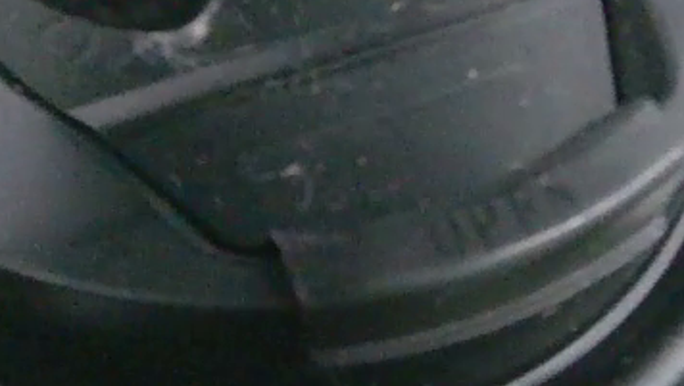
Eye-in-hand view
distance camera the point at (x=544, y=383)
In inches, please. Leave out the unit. 2.4
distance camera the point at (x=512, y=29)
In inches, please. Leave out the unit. 2.2
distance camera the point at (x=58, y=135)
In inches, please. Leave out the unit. 2.0
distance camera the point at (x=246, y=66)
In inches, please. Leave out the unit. 2.1
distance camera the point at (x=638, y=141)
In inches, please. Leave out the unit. 2.1
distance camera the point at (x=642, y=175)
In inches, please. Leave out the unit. 2.1
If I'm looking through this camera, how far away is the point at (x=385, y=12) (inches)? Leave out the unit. 2.3
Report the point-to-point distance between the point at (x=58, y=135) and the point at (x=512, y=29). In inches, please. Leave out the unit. 1.2
